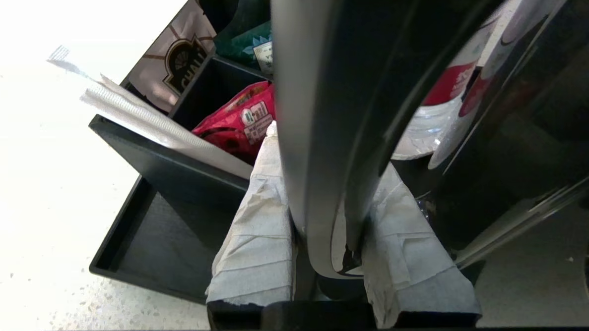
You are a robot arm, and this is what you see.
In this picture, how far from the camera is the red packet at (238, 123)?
19.5cm
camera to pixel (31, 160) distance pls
26.5cm
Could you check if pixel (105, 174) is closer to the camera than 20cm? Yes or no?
no
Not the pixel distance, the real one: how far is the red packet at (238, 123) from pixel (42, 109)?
22.5cm
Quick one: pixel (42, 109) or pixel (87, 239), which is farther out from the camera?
pixel (42, 109)
